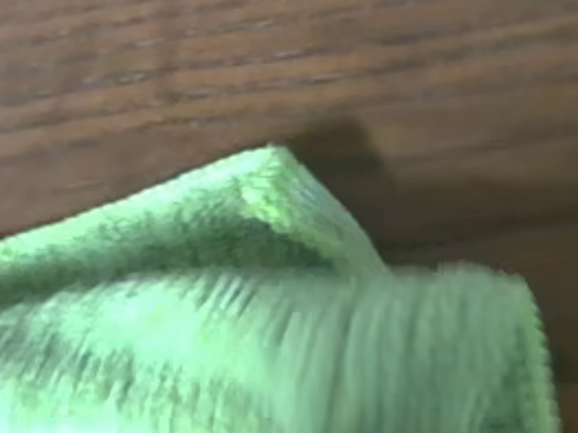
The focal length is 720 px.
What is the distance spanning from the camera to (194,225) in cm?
13.7

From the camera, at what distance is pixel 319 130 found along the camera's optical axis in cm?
14.2

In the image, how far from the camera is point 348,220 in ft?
0.437

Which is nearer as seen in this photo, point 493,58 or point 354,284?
point 354,284

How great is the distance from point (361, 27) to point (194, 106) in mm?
38

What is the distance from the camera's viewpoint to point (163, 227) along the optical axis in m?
0.140

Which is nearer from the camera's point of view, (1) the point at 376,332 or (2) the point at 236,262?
(1) the point at 376,332

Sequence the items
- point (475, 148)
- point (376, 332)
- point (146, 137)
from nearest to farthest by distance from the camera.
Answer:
point (376, 332)
point (475, 148)
point (146, 137)

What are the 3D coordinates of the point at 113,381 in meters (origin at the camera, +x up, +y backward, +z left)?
(-0.028, -0.124, 0.029)

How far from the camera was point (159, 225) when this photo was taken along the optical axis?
141 millimetres

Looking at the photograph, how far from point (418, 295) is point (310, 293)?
0.018 meters

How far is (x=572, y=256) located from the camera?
0.393ft

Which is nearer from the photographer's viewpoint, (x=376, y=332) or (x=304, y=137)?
(x=376, y=332)

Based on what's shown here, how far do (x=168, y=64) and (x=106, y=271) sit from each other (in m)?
0.046

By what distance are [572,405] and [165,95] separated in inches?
4.01

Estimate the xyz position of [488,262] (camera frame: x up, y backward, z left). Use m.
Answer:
(-0.008, -0.125, -0.036)

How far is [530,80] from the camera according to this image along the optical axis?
129 millimetres

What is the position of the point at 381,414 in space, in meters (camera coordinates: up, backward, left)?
(-0.026, -0.092, -0.012)

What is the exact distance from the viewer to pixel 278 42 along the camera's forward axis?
150 millimetres

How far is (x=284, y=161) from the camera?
136mm

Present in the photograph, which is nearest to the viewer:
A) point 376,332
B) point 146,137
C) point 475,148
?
point 376,332

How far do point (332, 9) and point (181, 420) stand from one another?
0.085 metres

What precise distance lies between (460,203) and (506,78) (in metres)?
0.025
